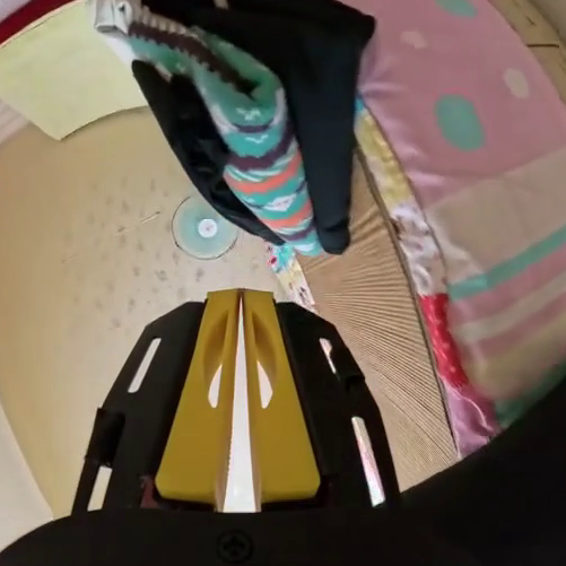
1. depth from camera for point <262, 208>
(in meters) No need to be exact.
Maybe 0.33 m.
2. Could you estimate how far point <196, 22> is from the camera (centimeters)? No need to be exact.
Point <196, 22> sits about 23 cm away.
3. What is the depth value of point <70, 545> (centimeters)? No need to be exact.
Close to 4 cm.
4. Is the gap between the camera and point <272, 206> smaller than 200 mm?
No
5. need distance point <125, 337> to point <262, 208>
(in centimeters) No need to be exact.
About 135 cm.
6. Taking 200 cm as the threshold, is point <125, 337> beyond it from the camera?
No
